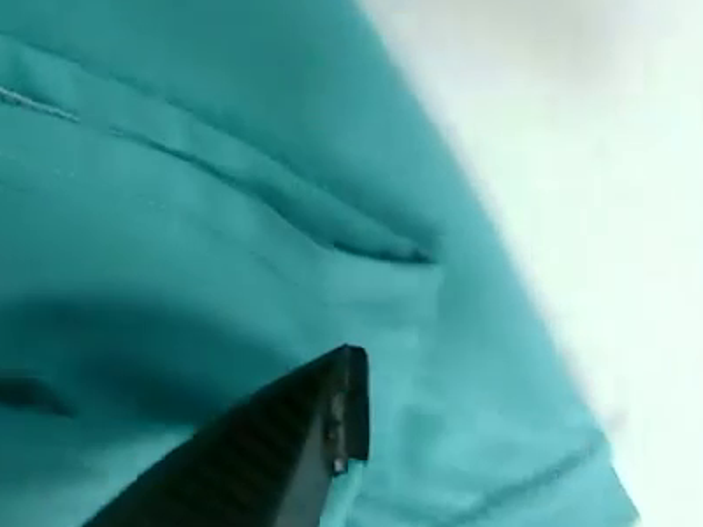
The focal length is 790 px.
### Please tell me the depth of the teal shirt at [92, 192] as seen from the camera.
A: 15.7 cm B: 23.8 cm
A

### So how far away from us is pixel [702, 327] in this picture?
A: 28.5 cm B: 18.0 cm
B

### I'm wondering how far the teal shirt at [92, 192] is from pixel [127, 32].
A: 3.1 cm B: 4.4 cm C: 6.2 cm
A

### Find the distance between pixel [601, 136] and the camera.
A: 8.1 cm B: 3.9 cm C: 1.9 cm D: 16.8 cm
D

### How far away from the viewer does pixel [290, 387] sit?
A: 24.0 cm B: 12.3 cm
B

